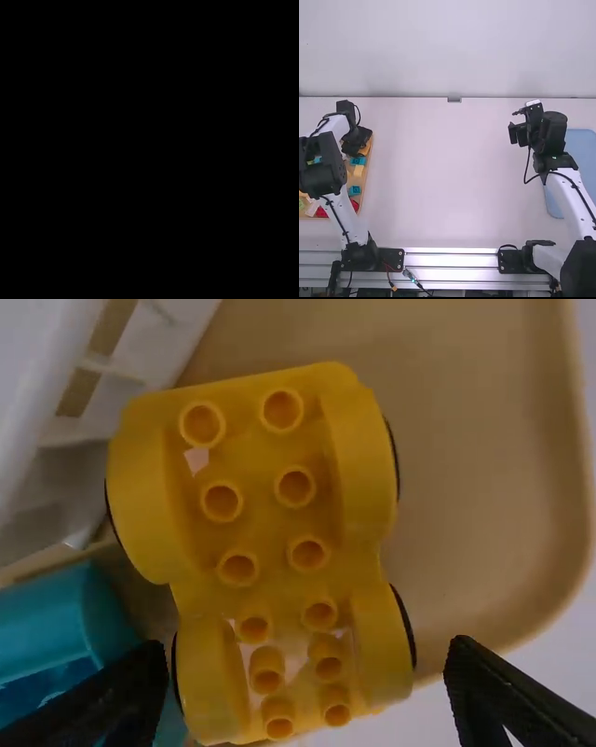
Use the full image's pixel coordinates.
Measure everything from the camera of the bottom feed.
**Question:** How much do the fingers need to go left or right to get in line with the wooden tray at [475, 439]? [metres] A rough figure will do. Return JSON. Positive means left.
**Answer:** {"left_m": -0.05}

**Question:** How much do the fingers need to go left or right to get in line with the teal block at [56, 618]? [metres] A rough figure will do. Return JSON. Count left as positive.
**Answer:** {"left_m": 0.06}

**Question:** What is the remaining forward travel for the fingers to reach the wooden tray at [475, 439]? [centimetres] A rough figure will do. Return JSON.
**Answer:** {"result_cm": 3}

